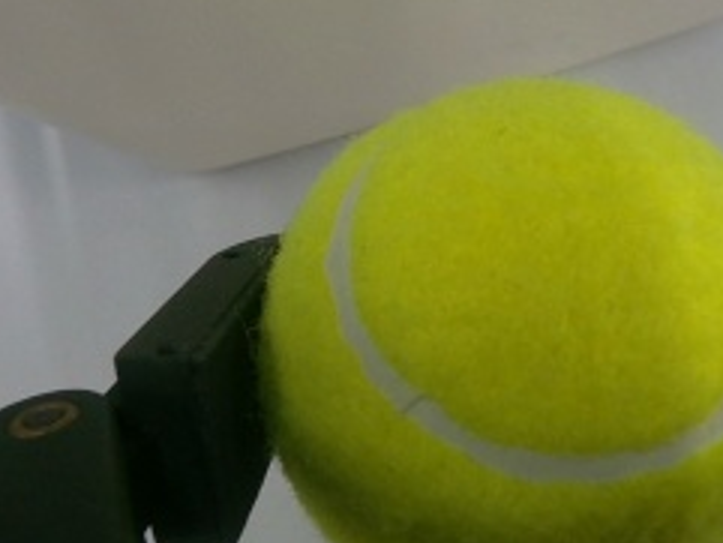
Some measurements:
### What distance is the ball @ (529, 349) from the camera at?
around 0.066 m

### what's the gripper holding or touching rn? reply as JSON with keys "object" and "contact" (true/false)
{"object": "tennis ball", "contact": true}

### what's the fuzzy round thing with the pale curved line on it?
a tennis ball

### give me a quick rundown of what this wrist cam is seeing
A bright yellow-green tennis ball with a pale curved seam fills much of the right side, up against a dark gripper finger at the lower left. Behind it is a plain pale, whitish-grey surface, with a beige-grey shape across the top.

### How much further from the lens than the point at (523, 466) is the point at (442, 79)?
around 0.144 m

